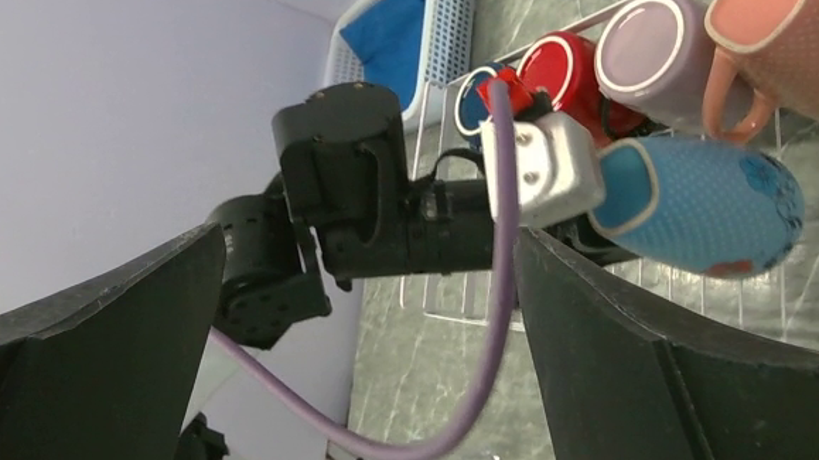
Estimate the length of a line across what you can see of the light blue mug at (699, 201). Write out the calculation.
Real size ≈ 7.4 cm
Endpoints: (688, 271), (709, 141)
Size in pixels = sqrt((709 - 688)^2 + (271 - 141)^2) = 132 px
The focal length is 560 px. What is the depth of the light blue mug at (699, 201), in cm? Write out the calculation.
Depth = focal length * real size / size in pixels = 560 * 7.4 / 132 = 31.4 cm
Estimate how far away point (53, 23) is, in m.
0.83
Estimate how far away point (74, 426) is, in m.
0.08
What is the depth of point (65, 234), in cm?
79.6
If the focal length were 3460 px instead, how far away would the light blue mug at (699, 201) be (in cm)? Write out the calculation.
Depth = focal length * real size / size in pixels = 3460 * 7.4 / 132 = 194.0 cm
